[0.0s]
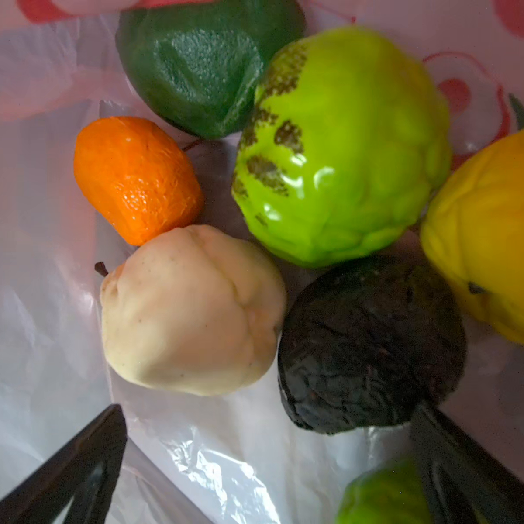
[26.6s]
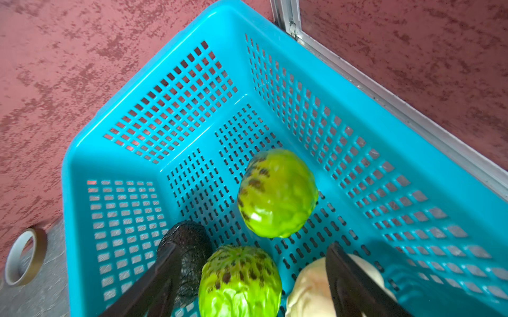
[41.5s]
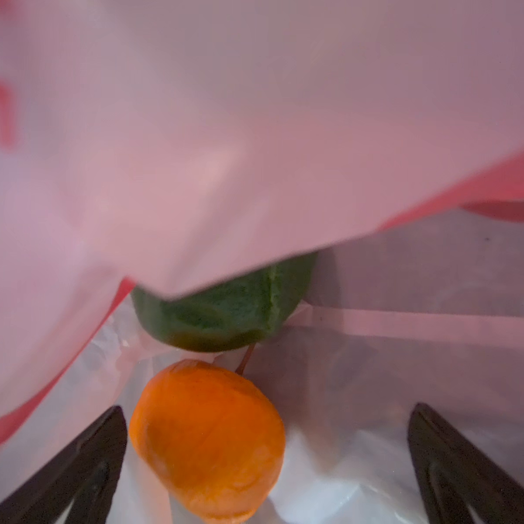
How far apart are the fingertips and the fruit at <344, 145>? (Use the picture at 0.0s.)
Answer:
about 3.3 inches
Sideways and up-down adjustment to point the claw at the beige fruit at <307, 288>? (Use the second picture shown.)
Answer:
right by 1.7 inches, down by 2.2 inches
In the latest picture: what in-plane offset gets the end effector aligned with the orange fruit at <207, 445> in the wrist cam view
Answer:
left by 0.7 inches, down by 0.5 inches
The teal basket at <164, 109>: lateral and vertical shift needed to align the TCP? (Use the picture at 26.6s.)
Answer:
left by 4.3 inches, up by 1.2 inches
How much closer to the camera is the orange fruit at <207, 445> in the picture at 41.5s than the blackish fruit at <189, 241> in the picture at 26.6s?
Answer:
3.3 inches
